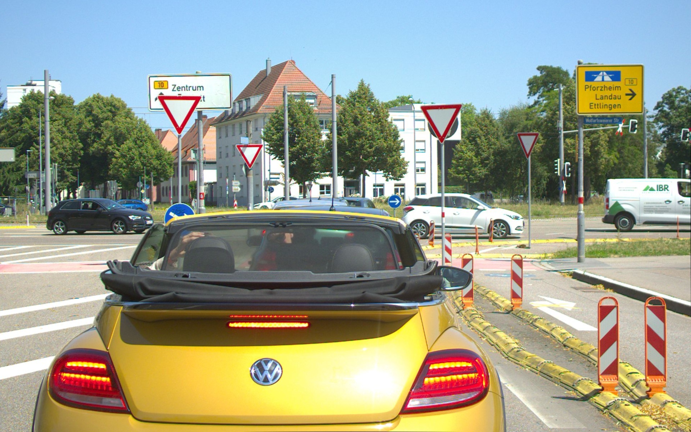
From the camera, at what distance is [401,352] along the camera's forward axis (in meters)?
4.43

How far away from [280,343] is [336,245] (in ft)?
3.98

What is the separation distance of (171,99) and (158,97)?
599 mm

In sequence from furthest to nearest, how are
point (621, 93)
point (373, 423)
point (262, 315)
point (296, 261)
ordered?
point (621, 93) > point (296, 261) > point (262, 315) > point (373, 423)

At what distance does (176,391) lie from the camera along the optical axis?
4.26 metres

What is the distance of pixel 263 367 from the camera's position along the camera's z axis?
4284 millimetres

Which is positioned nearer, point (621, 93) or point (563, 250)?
point (621, 93)

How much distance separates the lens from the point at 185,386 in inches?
168

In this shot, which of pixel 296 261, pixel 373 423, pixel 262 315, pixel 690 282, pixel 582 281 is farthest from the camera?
pixel 582 281

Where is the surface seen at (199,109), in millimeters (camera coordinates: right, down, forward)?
(-2688, -1894, 23127)

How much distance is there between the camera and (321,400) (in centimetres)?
420

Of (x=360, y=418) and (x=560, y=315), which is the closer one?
(x=360, y=418)

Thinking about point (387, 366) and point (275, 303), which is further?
point (275, 303)

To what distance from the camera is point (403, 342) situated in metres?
4.44

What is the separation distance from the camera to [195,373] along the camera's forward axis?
429cm

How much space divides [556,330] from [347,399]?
395 inches

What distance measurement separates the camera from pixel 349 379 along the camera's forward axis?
13.9 ft

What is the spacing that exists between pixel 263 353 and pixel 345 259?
1.31m

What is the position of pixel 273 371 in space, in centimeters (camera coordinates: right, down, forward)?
(-24, 55, 426)

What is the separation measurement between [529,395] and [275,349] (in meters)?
5.49

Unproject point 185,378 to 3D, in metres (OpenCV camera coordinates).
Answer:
(-0.55, 0.57, 4.26)

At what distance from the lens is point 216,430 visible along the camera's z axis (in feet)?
13.6

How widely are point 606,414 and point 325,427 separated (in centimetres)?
499
